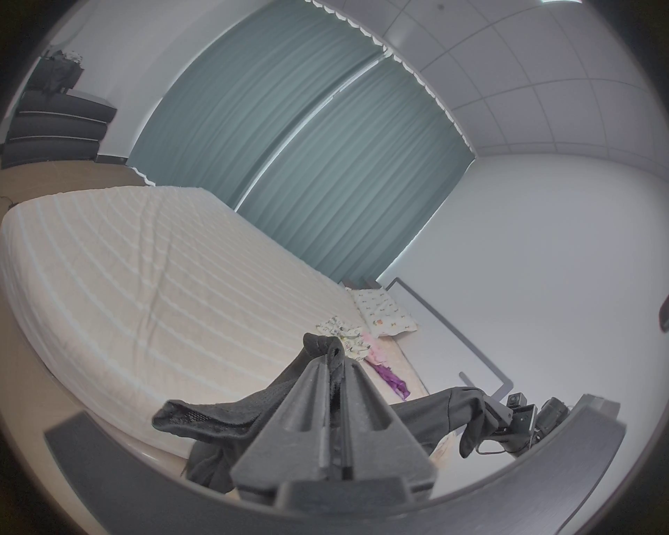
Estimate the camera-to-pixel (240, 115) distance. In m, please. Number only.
1.32
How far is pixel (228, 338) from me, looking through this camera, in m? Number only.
0.44
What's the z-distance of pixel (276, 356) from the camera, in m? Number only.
0.52
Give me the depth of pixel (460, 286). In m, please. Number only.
1.28
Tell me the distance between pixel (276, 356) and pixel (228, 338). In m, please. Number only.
0.16
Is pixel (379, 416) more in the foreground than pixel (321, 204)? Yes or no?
Yes.
